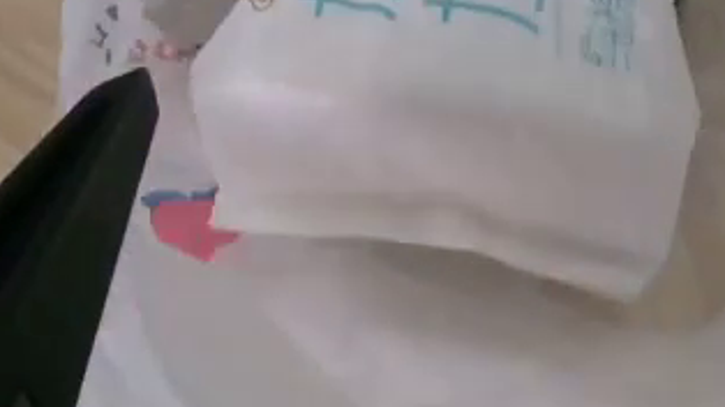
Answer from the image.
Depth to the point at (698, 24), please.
I'd estimate 27.2 cm.
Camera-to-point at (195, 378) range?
The camera is 22.2 cm from the point at (195, 378).
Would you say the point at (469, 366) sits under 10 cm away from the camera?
No
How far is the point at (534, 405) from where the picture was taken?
21.2 cm from the camera.
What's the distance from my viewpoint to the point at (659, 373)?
21.3 cm.
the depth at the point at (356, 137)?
Depth: 14.3 cm.
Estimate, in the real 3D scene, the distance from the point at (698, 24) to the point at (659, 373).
They're about 13.5 cm apart.
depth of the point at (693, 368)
21.2 cm from the camera.
